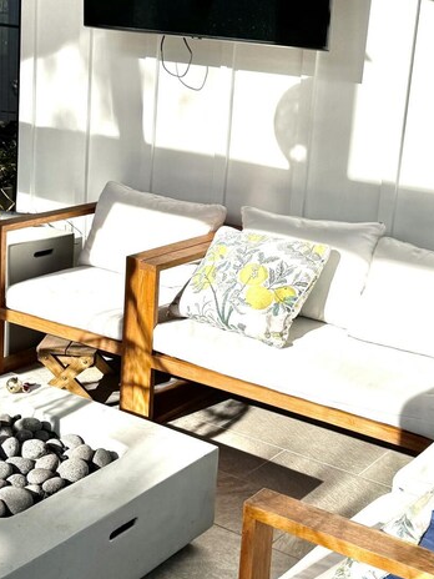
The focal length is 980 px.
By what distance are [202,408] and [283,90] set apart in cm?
147

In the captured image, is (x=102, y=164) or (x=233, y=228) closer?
(x=233, y=228)

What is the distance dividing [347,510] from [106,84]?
260 cm

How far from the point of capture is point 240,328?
3825mm

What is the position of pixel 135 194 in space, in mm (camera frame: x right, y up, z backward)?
(-389, 455, -4652)

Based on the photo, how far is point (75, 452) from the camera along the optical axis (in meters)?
2.99

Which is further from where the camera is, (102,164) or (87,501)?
(102,164)

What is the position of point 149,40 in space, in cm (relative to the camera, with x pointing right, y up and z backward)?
(-33, 122, -477)

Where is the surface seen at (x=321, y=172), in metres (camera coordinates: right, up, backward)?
(0.47, 0.53, -4.40)

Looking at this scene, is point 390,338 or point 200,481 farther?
point 390,338

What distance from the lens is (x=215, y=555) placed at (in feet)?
10.1

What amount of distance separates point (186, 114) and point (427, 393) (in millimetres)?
2031

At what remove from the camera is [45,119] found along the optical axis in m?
5.23

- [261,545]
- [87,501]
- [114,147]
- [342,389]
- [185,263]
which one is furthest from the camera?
[114,147]

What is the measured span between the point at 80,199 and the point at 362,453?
86.1 inches

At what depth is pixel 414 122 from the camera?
13.5ft

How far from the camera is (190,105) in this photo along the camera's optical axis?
15.5 feet

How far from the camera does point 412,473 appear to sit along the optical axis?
2850 mm

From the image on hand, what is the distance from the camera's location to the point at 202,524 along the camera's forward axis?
3080 mm

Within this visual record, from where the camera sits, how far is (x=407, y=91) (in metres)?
4.09

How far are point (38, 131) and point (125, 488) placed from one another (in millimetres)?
2938

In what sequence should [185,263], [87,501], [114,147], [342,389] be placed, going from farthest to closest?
[114,147]
[185,263]
[342,389]
[87,501]

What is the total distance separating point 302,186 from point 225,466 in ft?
4.64
